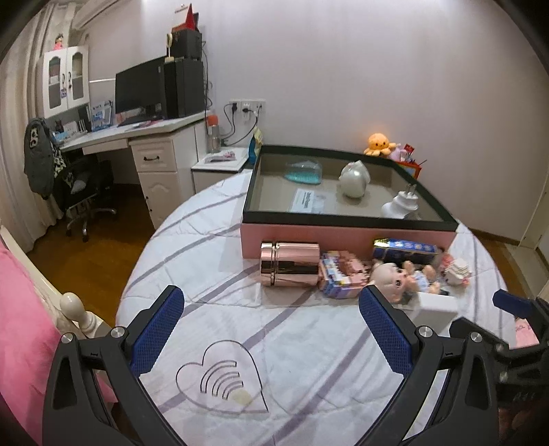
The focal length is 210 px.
Q1. More than 3.4 cm wide: is that true of the rose-gold canister? Format: JSON
A1. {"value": true}

Q2. Order the rose-gold canister and the white figurine @ (353,178) by distance to the camera: which is closest? Format: JSON
A2. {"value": "rose-gold canister"}

